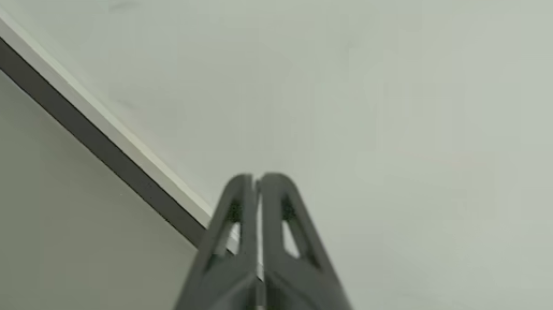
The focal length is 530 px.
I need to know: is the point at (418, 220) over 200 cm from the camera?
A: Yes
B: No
B: No
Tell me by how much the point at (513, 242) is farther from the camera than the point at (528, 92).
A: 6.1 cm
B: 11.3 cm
B: 11.3 cm
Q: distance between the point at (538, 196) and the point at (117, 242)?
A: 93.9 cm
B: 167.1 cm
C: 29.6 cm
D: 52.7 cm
D: 52.7 cm
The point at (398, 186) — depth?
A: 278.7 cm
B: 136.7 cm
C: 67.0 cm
C: 67.0 cm
